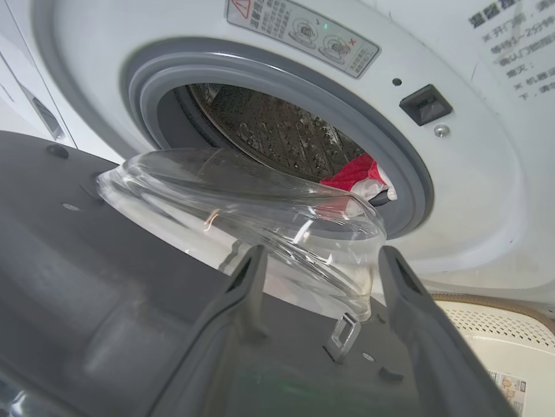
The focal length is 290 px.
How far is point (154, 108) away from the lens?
0.297m

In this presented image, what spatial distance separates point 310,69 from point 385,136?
6.7 cm

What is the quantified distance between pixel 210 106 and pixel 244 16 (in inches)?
11.65

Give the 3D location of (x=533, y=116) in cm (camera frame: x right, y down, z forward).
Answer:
(11.6, -4.2, 11.6)

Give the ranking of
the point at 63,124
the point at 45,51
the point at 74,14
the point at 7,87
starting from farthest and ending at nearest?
the point at 63,124, the point at 7,87, the point at 45,51, the point at 74,14

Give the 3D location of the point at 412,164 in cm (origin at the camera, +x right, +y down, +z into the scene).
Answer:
(10.5, -3.5, 21.2)

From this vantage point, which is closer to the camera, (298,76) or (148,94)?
(298,76)

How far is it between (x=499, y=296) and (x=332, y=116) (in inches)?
14.44

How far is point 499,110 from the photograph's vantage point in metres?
0.122

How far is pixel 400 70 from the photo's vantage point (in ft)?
0.490

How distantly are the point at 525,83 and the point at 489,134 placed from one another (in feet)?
0.173

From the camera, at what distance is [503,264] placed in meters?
0.259

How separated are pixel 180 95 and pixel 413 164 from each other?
28.6 centimetres

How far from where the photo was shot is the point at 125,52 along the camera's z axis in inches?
9.35

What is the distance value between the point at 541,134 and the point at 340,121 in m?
0.115

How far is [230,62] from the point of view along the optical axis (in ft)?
0.652

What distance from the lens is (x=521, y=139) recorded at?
0.129 metres

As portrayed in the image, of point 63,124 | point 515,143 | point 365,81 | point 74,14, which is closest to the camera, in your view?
point 515,143

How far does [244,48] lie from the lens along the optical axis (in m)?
0.185

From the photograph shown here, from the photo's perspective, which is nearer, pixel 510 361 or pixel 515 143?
pixel 515 143

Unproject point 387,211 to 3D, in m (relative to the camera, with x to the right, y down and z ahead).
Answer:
(0.137, 0.004, 0.344)

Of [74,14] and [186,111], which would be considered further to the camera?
[186,111]

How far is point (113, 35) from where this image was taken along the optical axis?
8.74 inches
